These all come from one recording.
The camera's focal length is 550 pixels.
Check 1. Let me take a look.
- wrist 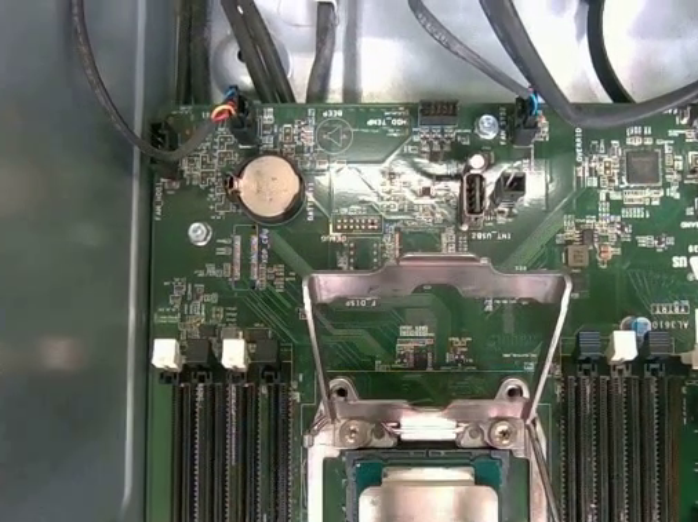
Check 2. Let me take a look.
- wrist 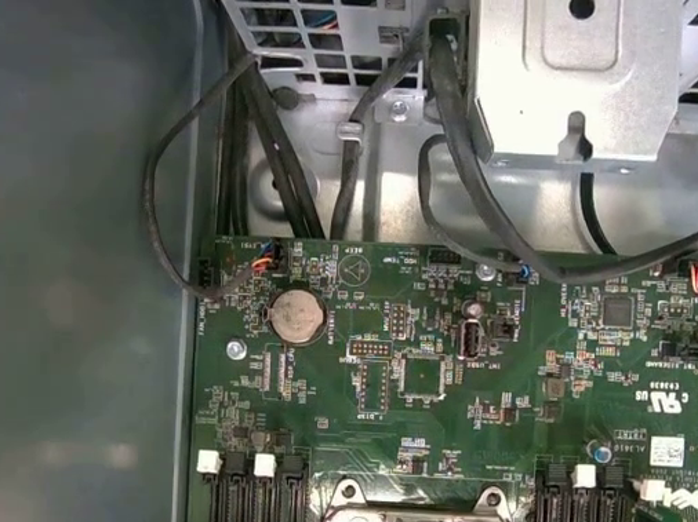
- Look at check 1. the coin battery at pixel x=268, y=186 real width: 2.2 centimetres.
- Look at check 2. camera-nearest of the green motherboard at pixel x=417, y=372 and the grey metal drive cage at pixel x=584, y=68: The grey metal drive cage.
